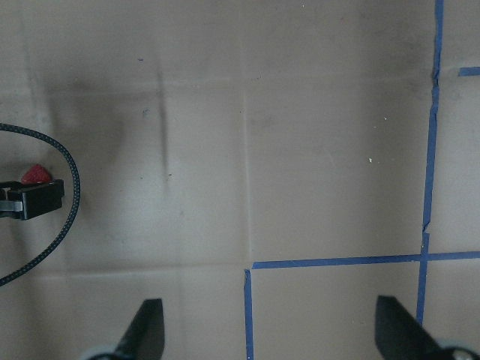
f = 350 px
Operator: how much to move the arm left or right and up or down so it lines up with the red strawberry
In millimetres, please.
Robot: left: 258 / up: 39
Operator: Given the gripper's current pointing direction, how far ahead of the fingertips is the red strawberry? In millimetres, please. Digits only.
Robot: 259
